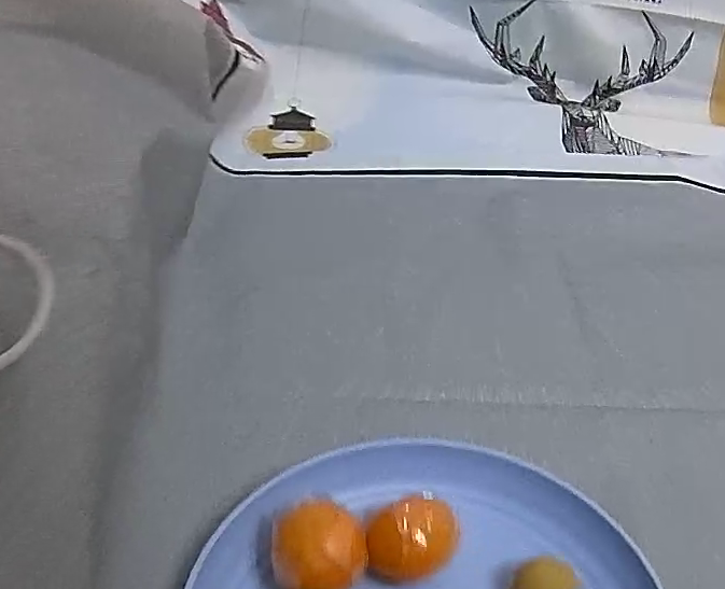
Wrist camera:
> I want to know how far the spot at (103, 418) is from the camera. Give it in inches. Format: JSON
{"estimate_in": 11.9}
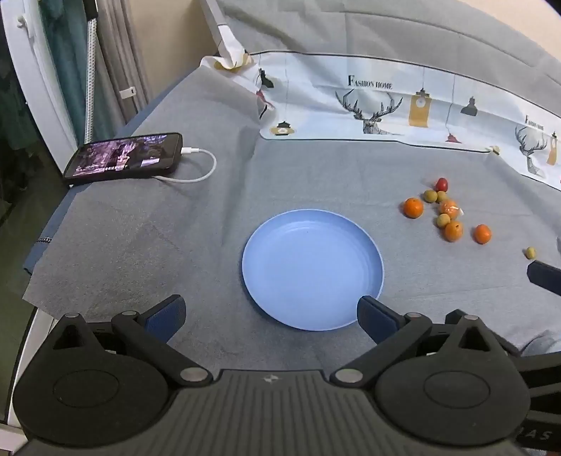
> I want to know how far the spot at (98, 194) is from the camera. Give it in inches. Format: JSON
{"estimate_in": 9.8}
